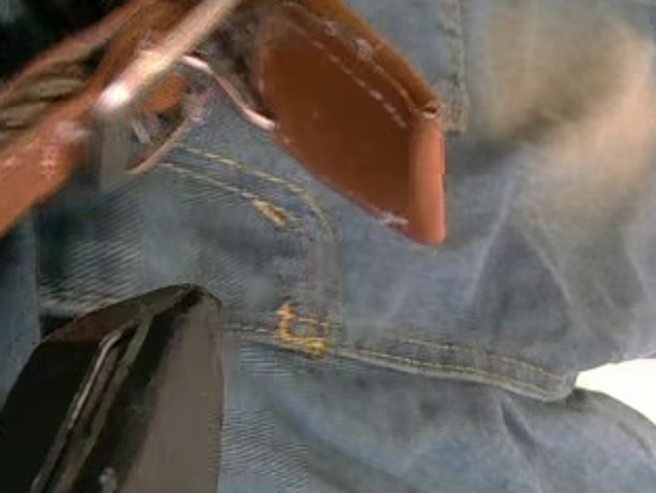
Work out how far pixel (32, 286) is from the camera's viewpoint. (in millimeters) Estimated at 159 mm.
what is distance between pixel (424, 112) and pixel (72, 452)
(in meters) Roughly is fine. Approximately 0.06 m.
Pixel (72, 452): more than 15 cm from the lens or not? Nope.
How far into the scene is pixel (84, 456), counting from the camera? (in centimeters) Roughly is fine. It's about 7 cm away.
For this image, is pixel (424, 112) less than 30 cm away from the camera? Yep.
